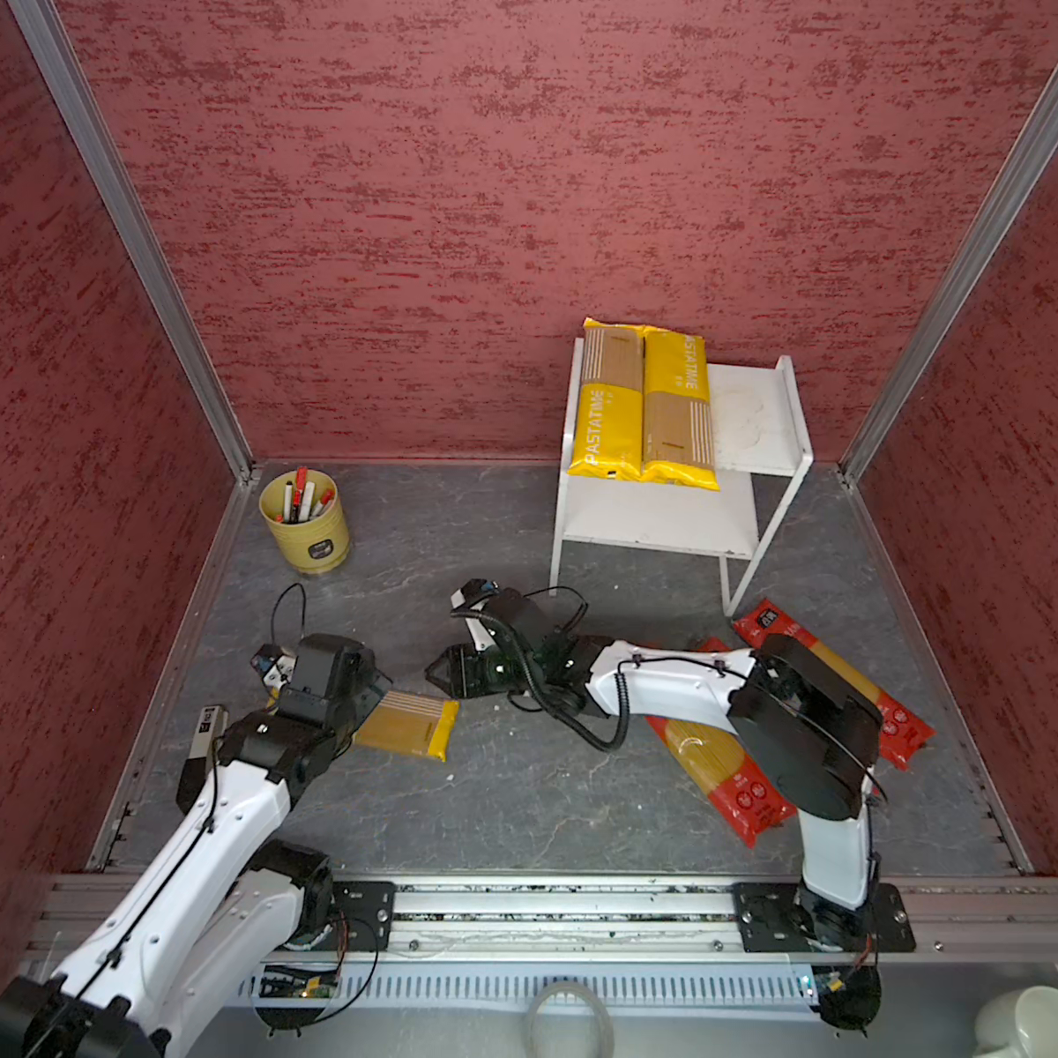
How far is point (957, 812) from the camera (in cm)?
84.3
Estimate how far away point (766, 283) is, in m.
0.975
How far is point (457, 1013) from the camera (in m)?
0.697
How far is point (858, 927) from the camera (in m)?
0.645
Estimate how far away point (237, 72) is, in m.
0.766
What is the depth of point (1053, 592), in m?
0.806
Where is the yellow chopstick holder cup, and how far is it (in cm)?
(303, 510), 102.2 cm
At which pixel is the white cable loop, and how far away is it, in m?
(573, 987), 0.714 m
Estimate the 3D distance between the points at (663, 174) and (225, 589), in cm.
91.0
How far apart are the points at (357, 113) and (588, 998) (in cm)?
107.1
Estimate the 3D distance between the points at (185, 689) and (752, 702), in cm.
81.9
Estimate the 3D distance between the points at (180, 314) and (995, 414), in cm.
122.5
